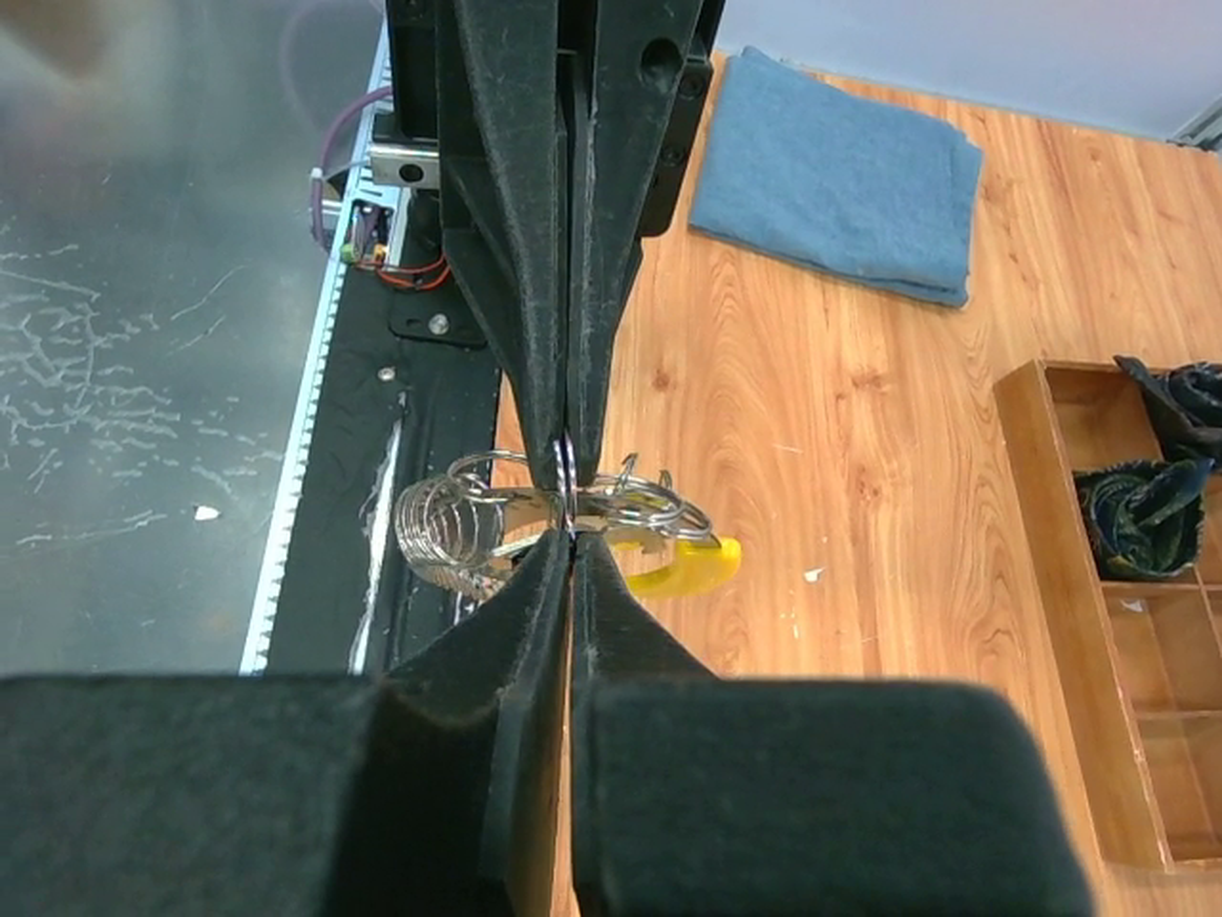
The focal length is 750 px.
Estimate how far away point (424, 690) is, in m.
0.073
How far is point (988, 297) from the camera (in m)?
0.637
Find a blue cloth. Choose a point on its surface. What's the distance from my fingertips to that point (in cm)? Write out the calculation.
Where the fingertips would meet: at (572, 551), depth ≈ 14.9 cm
Blue cloth: at (837, 182), depth ≈ 62.8 cm
Ahead = object depth − fingertip depth = 62.8 − 14.9 = 47.9 cm
Right of the fingertips ≈ 20.4 cm
Down from the fingertips ≈ -25.0 cm
Total distance = √(ahead² + right² + down²) = √(47.9² + 20.4² + (-25.0)²) = 57.8 cm
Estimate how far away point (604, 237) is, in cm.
14.1
